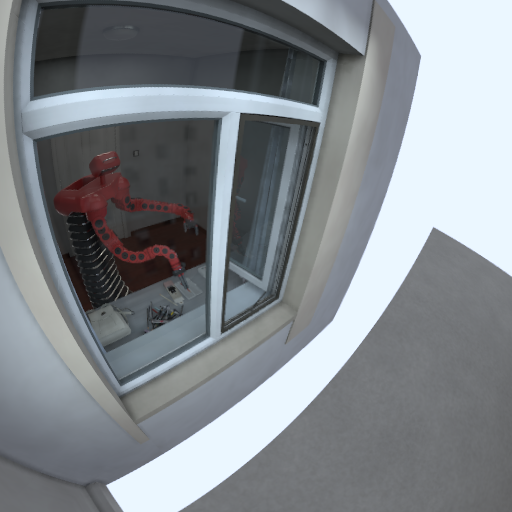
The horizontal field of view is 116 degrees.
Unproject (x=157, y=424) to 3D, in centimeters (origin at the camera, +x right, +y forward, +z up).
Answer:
(-51.0, 103.8, -87.2)

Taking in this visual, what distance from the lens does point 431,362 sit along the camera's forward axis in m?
13.477

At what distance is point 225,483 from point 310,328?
408.93 inches

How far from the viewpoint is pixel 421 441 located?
29.258ft

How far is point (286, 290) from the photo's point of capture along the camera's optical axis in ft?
5.132

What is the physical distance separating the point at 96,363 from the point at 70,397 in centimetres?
19.4

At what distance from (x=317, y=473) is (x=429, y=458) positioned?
6.528 metres

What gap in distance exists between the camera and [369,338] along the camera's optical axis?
1510.1 cm

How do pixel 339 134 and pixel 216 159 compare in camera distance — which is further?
pixel 339 134

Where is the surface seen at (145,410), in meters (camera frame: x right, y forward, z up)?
(-0.491, 0.903, -0.686)

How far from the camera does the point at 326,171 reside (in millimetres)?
1101

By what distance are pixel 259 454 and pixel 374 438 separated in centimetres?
586.5

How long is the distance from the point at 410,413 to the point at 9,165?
16.414m

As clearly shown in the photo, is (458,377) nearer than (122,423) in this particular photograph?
No

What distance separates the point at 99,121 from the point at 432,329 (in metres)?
22.175

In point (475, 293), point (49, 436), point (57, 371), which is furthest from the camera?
point (475, 293)

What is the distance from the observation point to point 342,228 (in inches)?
55.09

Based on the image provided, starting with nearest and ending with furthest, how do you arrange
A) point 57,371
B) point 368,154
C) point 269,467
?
1. point 57,371
2. point 368,154
3. point 269,467

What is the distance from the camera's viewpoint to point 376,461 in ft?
27.335

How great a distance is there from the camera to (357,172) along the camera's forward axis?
46.61 inches

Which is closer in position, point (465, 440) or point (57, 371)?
point (57, 371)

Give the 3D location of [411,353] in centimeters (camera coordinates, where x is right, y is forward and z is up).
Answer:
(1063.7, 1414.0, -667.0)

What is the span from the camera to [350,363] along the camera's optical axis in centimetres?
1336.8
